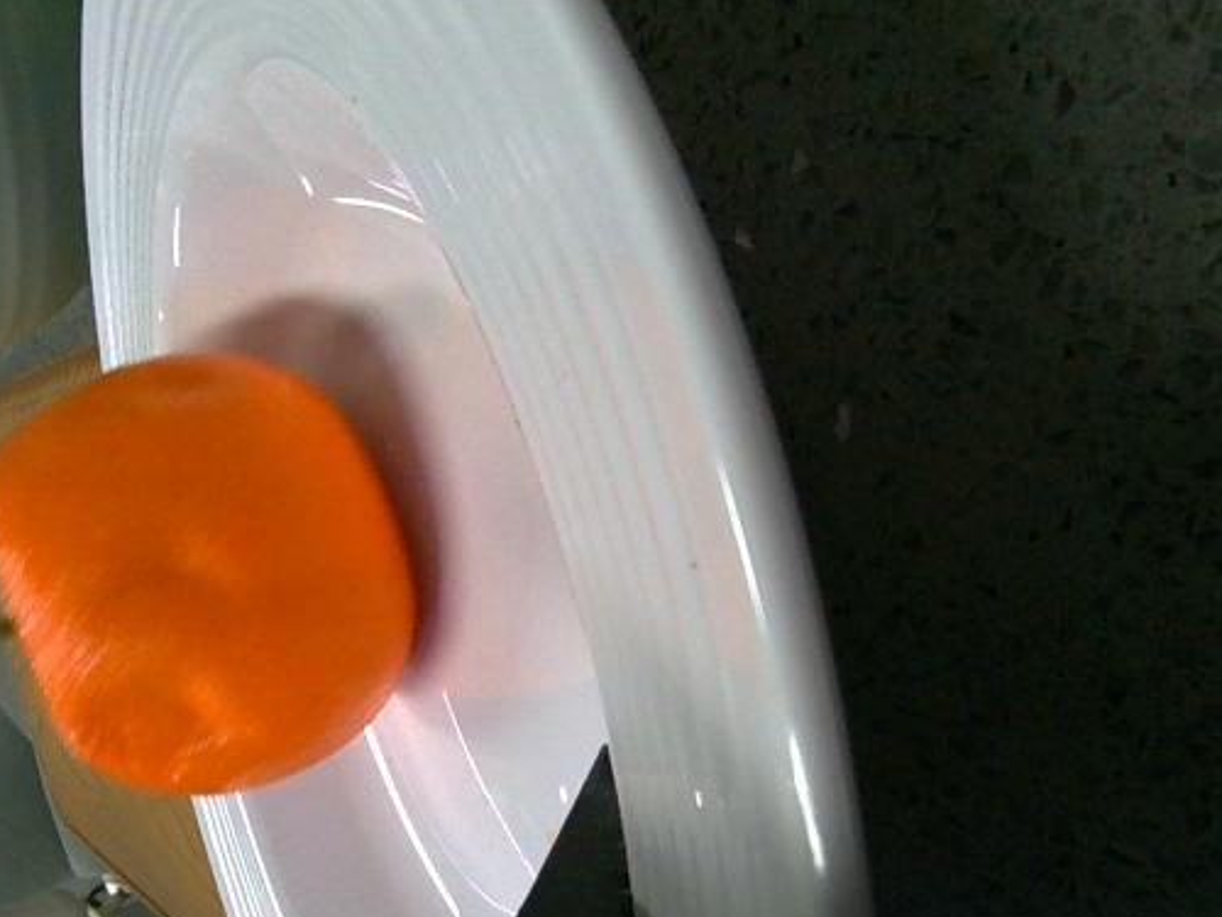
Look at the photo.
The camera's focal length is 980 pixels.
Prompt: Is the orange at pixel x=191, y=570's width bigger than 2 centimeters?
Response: yes

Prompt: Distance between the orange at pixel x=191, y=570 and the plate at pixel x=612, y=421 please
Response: around 8.6 centimeters

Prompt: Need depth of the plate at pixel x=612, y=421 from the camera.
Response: around 6.3 centimeters

